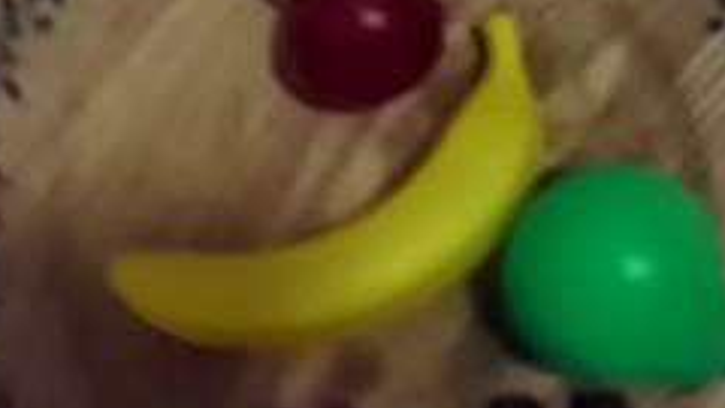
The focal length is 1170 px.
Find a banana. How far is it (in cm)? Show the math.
Pixel: (339, 258)
Endpoints: (183, 337), (536, 115)
Size in pixels = sqrt((536 - 183)^2 + (337 - 115)^2) = 417 px
True size: about 13.3 cm
Distance = focal length * true size / size in pixels = 1170 * 13.3 / 417 = 37.3 cm
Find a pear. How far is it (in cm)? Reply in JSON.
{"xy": [617, 276], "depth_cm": 34.3}
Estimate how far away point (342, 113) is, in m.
0.39
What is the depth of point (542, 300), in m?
0.35
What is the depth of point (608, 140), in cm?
40.6
